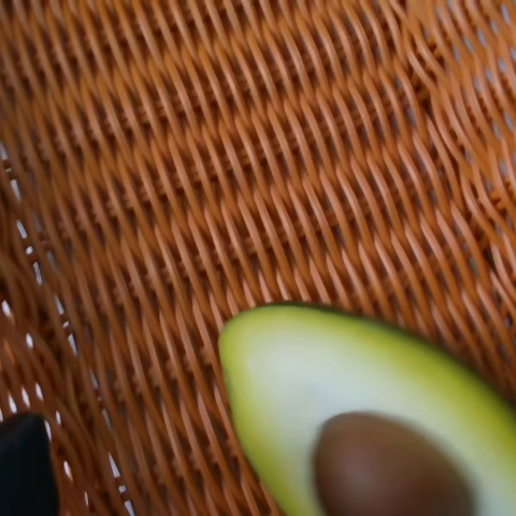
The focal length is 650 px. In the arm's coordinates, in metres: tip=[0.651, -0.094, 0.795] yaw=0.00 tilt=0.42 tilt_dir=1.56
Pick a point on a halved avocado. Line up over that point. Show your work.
Halved avocado: pixel (303, 364)
Spot straight below the gripper: (303, 402)
Error right in the image ~ 0.000 m
Error up in the image ~ 0.008 m
Image right, in the arm's axes = (cos(yaw), sin(yaw)) = (cos(0.00), sin(0.00)) = (1.000, 0.000)
Image up, in the arm's axes = (-sin(yaw), cos(yaw)) = (0.000, 1.000)
Move = error right * image right + error up * image up = 0.000 * (1.000, 0.000) + 0.008 * (0.000, 1.000) = (0.000, 0.008) m
Goal = tip + move = (0.651, -0.094) + (0.000, 0.008) = (0.651, -0.086) m
Distance to move = sqrt(0.000**2 + 0.008**2) = 0.008 m
Lined up before moving (within 0.02 m)? 0.008 < 0.02, so yes
